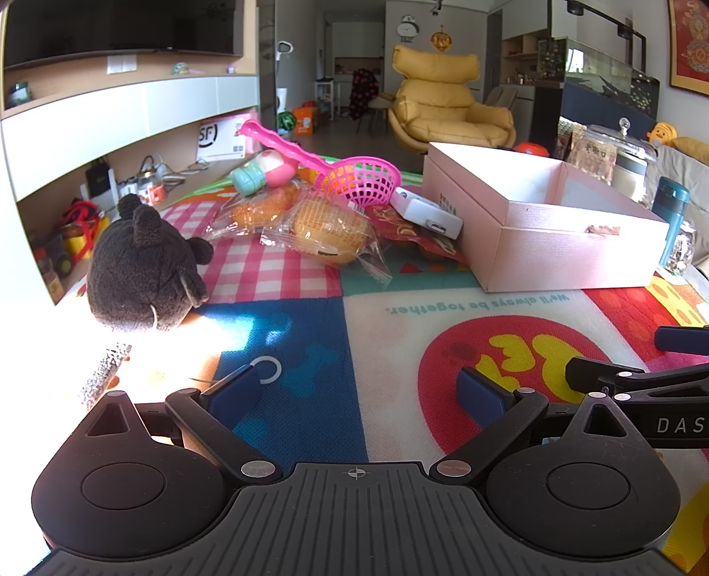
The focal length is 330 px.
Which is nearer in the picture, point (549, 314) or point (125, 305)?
point (125, 305)

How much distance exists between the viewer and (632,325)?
0.185 m

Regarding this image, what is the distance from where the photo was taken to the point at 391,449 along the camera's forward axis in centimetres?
12.6

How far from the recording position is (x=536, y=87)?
5.883ft

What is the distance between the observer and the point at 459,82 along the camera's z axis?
6.259 ft

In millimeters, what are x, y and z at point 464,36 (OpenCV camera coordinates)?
(1662, -3917, 3723)

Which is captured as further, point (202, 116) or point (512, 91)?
point (512, 91)

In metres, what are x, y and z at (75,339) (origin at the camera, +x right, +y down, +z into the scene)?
(-0.188, 0.031, 0.163)

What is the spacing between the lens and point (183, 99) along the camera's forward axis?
1001 millimetres

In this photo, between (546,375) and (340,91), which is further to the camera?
(340,91)

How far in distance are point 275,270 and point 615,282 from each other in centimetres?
28.0

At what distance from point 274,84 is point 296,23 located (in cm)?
196.8

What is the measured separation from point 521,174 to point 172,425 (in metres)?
0.415

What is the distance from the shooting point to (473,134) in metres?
1.570

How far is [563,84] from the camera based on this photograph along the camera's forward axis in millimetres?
1468

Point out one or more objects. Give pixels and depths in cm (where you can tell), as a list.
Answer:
- small white ring (268, 370)
- dark plush toy (142, 270): 13.7 cm
- pink scoop basket (363, 182): 27.7 cm
- red snack pack (398, 227): 24.0 cm

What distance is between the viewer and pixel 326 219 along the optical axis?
0.684ft

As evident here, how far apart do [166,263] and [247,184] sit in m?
0.138
